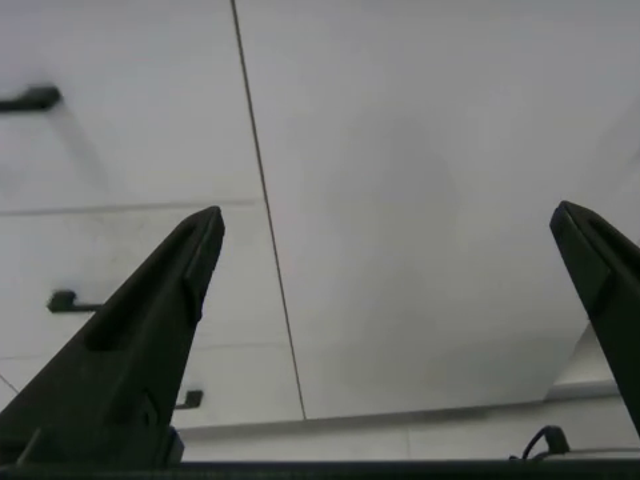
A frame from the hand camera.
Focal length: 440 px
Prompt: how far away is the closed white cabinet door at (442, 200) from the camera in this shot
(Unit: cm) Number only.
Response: 40.3

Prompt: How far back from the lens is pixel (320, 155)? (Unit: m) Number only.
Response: 0.373

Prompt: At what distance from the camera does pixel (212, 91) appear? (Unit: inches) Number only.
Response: 13.3

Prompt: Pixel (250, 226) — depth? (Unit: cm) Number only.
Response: 42.3

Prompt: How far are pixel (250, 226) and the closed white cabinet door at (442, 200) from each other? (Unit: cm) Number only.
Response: 18.3

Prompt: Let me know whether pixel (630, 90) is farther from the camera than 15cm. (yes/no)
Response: yes

